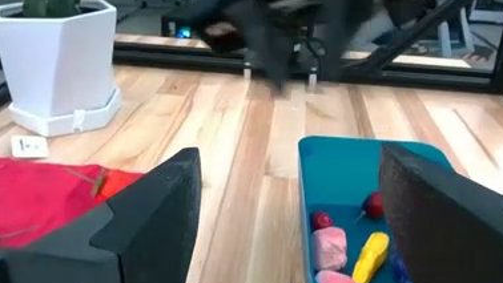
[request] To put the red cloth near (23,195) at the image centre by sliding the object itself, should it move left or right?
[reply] right
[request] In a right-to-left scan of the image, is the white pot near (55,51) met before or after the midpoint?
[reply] after
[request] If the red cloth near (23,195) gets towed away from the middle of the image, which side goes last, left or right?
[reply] right
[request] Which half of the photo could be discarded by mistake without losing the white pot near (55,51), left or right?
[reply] right
